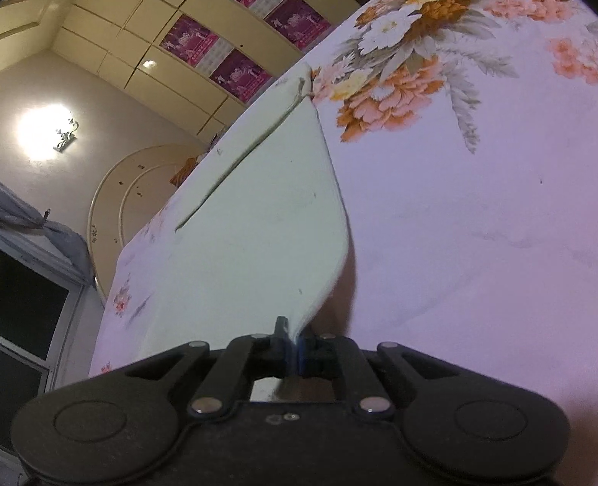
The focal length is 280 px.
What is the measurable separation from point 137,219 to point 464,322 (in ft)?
6.28

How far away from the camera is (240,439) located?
0.04m

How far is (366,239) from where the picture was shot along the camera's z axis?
0.17 m

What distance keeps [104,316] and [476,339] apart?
0.98 m

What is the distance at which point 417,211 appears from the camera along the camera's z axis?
0.16 meters

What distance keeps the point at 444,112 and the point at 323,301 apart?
15.9 cm

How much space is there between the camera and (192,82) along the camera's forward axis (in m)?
2.32

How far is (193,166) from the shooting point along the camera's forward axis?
2125mm

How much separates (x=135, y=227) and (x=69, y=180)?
61.4 cm

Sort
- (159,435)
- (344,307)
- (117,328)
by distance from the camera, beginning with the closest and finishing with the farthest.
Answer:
1. (159,435)
2. (344,307)
3. (117,328)

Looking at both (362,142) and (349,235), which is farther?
(362,142)

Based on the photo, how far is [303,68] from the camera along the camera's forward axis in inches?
18.96

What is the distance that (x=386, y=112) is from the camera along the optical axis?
0.23 m

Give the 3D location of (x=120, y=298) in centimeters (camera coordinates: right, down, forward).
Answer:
(-54.0, 16.3, 72.7)

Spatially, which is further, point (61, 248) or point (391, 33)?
point (61, 248)

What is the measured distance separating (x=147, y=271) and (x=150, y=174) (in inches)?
64.08

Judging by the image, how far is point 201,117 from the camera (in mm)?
2598

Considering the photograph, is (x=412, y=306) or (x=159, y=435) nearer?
(x=159, y=435)

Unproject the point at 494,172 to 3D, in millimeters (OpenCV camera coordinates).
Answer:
(106, -40, 125)

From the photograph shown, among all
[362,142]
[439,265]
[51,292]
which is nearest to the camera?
[439,265]

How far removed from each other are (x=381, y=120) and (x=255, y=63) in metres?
2.64

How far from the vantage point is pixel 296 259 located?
0.20m

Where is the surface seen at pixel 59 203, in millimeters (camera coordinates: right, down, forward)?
(-1479, -268, 1288)
